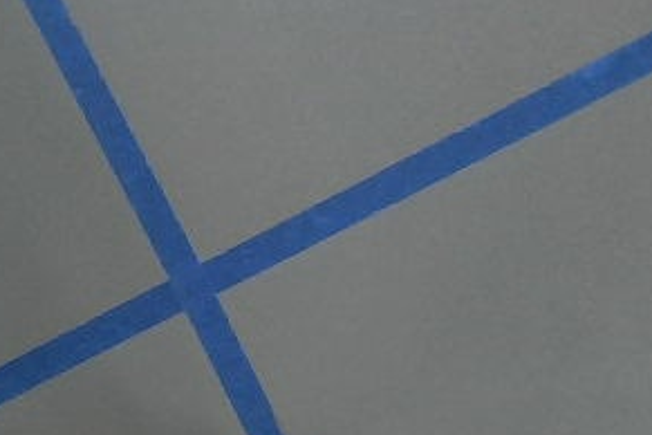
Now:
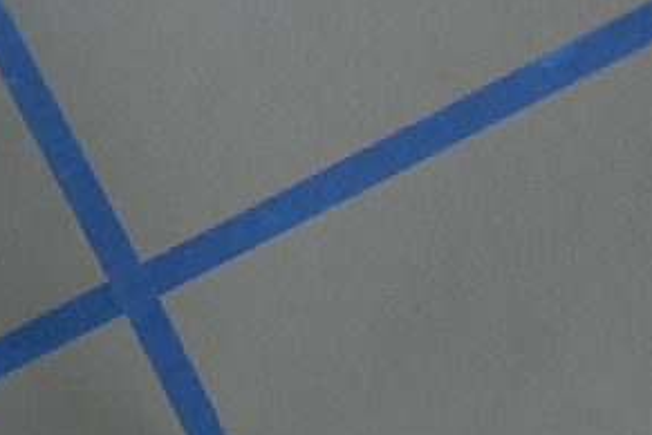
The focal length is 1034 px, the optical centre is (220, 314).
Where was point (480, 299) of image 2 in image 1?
[523, 297]
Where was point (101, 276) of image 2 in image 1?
[163, 275]
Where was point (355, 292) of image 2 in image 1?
[403, 291]
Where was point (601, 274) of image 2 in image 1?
[639, 274]
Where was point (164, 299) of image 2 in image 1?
[221, 297]
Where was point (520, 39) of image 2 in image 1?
[562, 50]
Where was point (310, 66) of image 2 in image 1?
[361, 76]
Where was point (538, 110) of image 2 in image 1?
[579, 119]
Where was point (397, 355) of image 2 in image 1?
[443, 350]
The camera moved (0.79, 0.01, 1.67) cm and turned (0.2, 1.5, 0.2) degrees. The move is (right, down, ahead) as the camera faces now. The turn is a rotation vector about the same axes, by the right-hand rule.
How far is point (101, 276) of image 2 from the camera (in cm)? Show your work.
In image 1: (163, 275)
Lens distortion: small
Corrected for the turn = (163, 275) rotated by (-0.2, -1.5, -0.2) degrees = (136, 279)
Disparity in x = 136 - 101 = 35 px
Pixels from centre = 136 - 220 = -84 px
Depth = (focal length * move right - pixels from centre * move ahead) / disparity = (1034 * 0.79 - (-84) * 1.67) / 35 = (816.86 - (-140.28)) / 35 = 957.14 / 35 = 27.3 cm
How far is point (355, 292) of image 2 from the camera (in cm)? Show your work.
In image 1: (403, 291)
Lens distortion: small
Corrected for the turn = (403, 291) rotated by (-0.2, -1.5, -0.2) degrees = (375, 294)
Disparity in x = 375 - 355 = 20 px
Pixels from centre = 375 - 220 = 155 px
Depth = (focal length * move right - pixels from centre * move ahead) / disparity = (1034 * 0.79 - 155 * 1.67) / 20 = (816.86 - 258.85) / 20 = 558.01 / 20 = 27.9 cm
